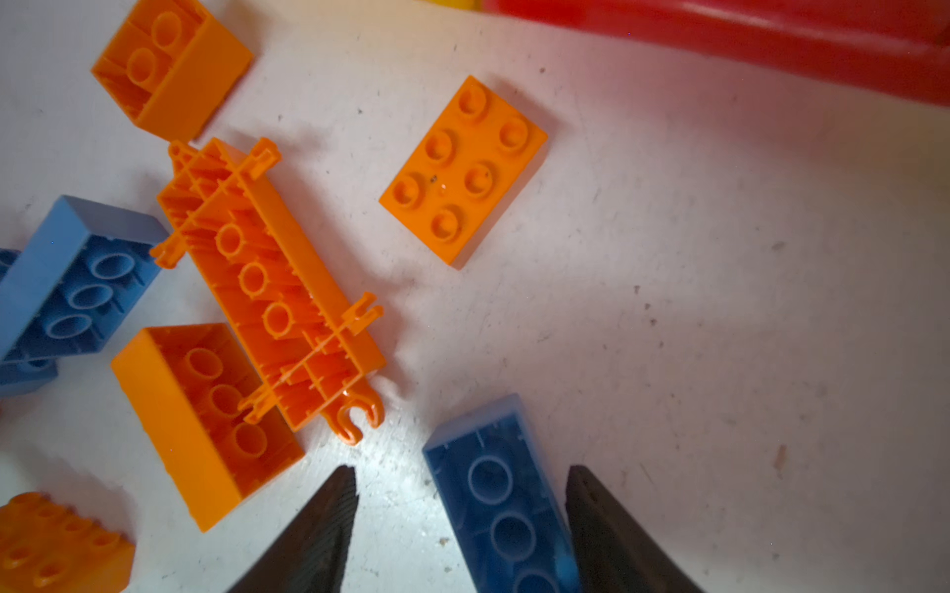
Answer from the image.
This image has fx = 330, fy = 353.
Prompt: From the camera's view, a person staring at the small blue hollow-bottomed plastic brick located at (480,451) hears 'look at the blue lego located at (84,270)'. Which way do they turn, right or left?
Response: left

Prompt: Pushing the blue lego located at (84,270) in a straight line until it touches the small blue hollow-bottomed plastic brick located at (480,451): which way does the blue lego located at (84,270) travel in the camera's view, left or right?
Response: right

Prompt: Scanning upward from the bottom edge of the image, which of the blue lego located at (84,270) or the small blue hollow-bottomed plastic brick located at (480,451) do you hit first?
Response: the small blue hollow-bottomed plastic brick

